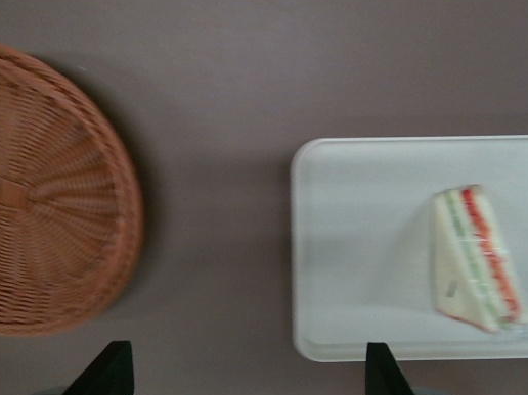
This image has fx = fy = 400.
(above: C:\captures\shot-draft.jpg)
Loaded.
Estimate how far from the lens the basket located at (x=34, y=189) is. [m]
0.422 metres

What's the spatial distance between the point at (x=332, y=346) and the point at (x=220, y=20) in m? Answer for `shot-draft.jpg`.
0.377 metres

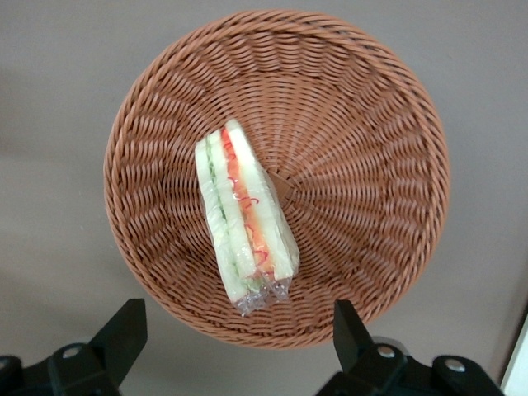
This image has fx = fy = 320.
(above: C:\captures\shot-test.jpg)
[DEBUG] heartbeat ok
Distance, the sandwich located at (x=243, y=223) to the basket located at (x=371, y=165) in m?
0.146 metres

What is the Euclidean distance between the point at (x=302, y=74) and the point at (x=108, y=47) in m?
0.183 metres

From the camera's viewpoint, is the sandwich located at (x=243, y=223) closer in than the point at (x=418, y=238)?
yes

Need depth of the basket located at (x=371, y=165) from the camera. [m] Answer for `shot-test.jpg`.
0.301 metres

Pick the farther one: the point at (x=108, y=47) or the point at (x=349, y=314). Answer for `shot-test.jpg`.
the point at (x=108, y=47)

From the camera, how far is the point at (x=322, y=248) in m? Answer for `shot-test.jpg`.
0.321 metres

